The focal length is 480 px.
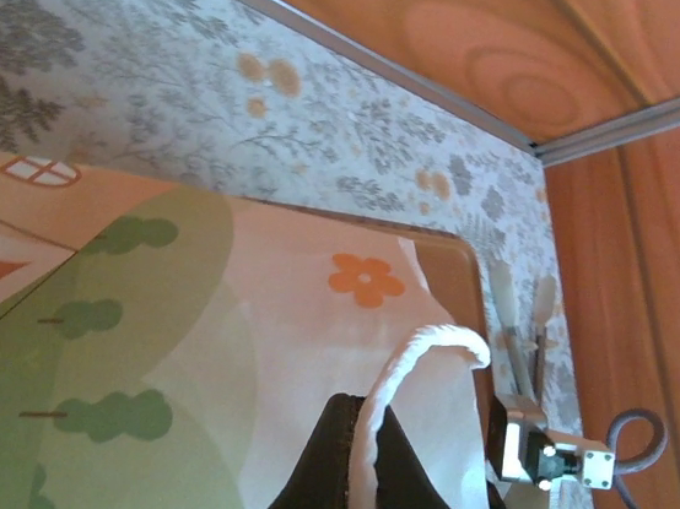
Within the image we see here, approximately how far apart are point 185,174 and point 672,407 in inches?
31.89

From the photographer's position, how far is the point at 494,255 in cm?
69.3

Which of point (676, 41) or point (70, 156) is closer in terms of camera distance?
point (70, 156)

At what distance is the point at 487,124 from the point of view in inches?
30.53

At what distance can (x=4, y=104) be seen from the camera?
295 mm

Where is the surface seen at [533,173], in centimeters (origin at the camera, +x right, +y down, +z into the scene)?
(34.7, -14.5, 85.1)

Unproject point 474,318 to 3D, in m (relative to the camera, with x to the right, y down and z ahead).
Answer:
(0.173, 0.082, 0.615)

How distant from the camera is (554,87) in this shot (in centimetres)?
73.4

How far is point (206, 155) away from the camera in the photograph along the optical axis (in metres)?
0.390

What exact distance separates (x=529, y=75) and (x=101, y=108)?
1.967 ft

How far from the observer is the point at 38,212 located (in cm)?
16.7

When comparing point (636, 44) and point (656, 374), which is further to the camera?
point (656, 374)

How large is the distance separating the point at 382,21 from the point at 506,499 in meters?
0.504

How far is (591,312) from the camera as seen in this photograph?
850mm

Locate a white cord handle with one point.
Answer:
(424, 337)

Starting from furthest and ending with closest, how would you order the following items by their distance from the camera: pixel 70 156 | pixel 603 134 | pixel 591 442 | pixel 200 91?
pixel 603 134
pixel 200 91
pixel 70 156
pixel 591 442

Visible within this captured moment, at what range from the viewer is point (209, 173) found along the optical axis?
0.389 metres

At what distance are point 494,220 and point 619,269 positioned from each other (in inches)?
11.49
